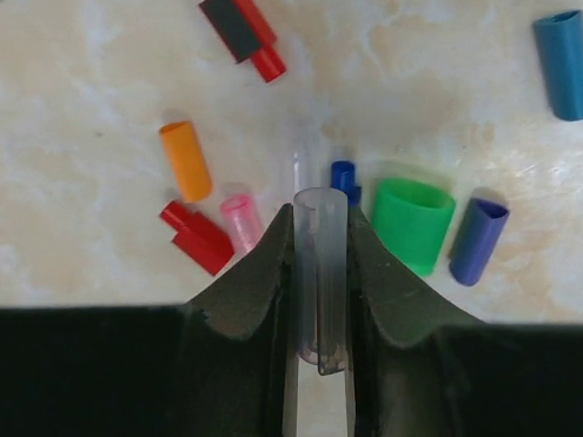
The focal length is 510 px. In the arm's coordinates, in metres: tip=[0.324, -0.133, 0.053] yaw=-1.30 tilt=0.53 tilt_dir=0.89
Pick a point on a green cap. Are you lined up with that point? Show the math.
Green cap: pixel (412, 206)
Going straight down, the gripper lands at: (355, 168)
Error right in the picture ≈ 0.022 m
Error up in the picture ≈ -0.007 m
Picture right, in the arm's axes = (cos(yaw), sin(yaw)) = (cos(-1.30), sin(-1.30)) = (0.267, -0.964)
Picture up, in the arm's axes = (-sin(yaw), cos(yaw)) = (0.964, 0.267)
Move = error right × picture right + error up × picture up = 0.022 × (0.267, -0.964) + (-0.007) × (0.964, 0.267) = (-0.001, -0.023) m
New position = tip + move = (0.324, -0.133) + (-0.001, -0.023) = (0.323, -0.156) m
Length of the move = √((-0.001)² + (-0.023)²) = 0.023 m
Lined up (within 0.02 m)? 0.023 ≥ 0.02, so no
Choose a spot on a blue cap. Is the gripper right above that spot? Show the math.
Blue cap: pixel (485, 216)
Going straight down, the gripper lands at: (355, 168)
Error right in the picture ≈ 0.046 m
Error up in the picture ≈ -0.010 m
Picture right, in the arm's axes = (cos(yaw), sin(yaw)) = (cos(-1.30), sin(-1.30)) = (0.267, -0.964)
Picture up, in the arm's axes = (-sin(yaw), cos(yaw)) = (0.964, 0.267)
Move = error right × picture right + error up × picture up = 0.046 × (0.267, -0.964) + (-0.010) × (0.964, 0.267) = (0.003, -0.047) m
New position = tip + move = (0.324, -0.133) + (0.003, -0.047) = (0.327, -0.180) m
Length of the move = √(0.003² + (-0.047)²) = 0.047 m
Lined up (within 0.02 m)? 0.047 ≥ 0.02, so no
